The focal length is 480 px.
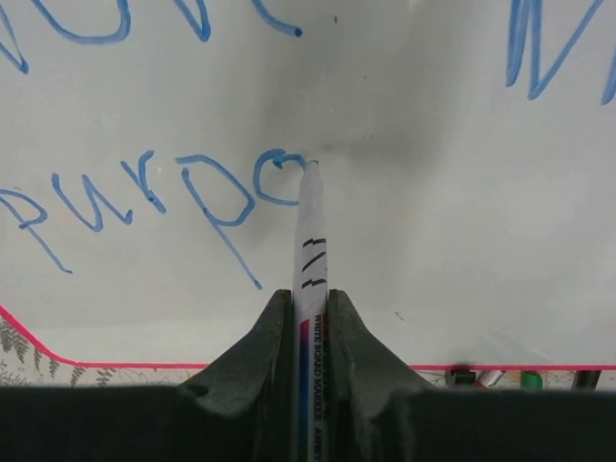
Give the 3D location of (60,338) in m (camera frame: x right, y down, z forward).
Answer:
(-0.158, 0.068, 0.305)

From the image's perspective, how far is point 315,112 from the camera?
16.6 centimetres

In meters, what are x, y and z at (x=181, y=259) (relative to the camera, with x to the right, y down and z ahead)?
(-0.062, 0.014, 0.236)

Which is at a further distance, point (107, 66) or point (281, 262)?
point (281, 262)

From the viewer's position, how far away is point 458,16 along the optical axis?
0.139 metres

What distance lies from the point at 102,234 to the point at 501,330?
0.731 feet

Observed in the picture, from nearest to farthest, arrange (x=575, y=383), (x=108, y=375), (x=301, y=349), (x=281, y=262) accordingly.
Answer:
(x=301, y=349) → (x=281, y=262) → (x=575, y=383) → (x=108, y=375)

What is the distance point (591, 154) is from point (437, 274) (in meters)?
0.089

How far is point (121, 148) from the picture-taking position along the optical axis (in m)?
0.182

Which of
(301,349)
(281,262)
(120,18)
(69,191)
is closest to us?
(301,349)

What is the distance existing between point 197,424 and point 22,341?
0.388 meters

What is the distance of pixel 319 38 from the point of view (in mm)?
146

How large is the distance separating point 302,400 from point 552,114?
0.129m

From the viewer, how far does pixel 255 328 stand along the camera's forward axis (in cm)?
10.9

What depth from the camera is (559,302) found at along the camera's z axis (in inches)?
9.97

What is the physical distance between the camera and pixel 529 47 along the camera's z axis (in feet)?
0.475

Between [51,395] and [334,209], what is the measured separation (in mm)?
174

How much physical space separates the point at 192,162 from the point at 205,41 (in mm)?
51

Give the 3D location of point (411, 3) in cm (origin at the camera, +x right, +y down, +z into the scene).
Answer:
(2.9, -6.4, 13.7)

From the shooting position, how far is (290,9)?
13.9 cm

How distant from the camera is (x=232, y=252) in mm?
230

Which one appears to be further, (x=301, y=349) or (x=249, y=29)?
(x=249, y=29)

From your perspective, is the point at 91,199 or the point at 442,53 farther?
the point at 91,199
